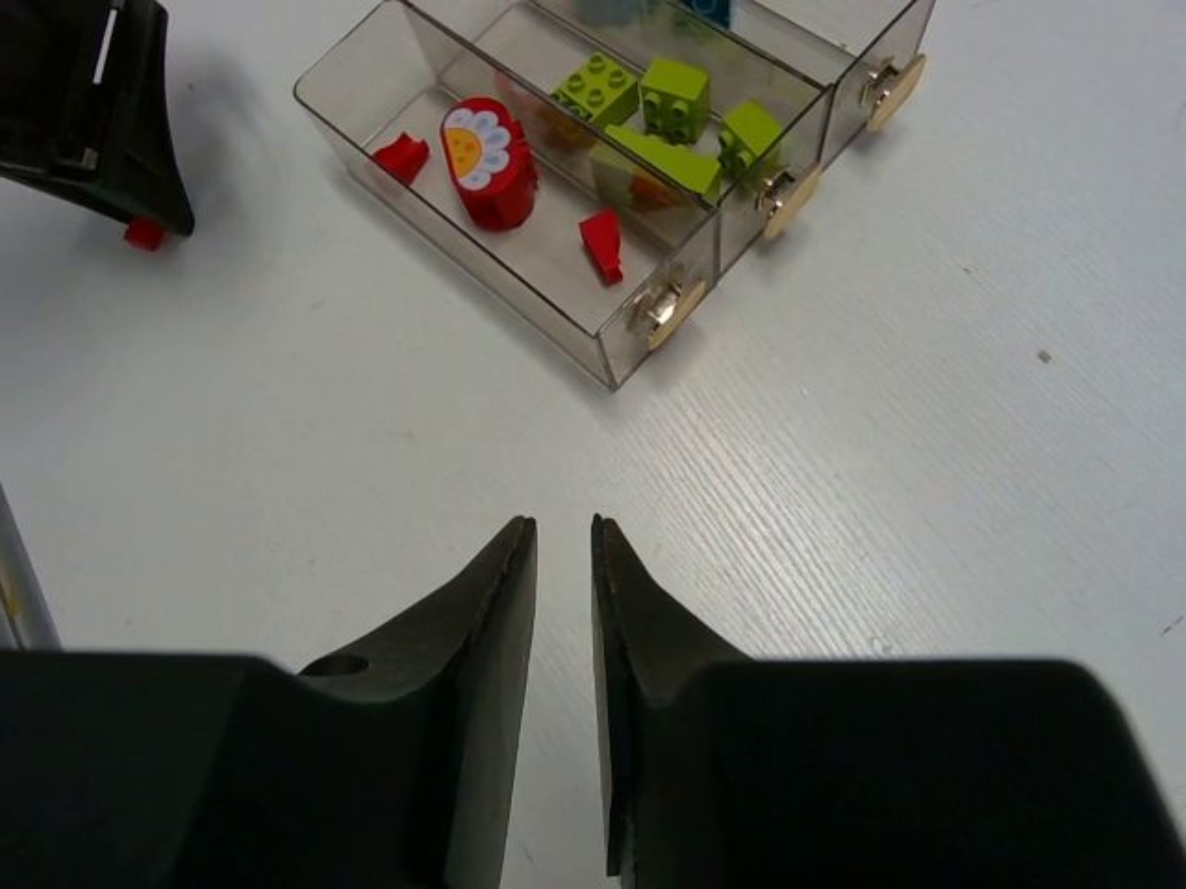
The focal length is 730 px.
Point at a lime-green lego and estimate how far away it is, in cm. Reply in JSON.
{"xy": [677, 91], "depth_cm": 36.9}
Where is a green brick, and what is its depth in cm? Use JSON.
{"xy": [751, 128], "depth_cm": 35.6}
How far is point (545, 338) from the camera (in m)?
0.380
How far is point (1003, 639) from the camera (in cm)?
30.7
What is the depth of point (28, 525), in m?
0.394
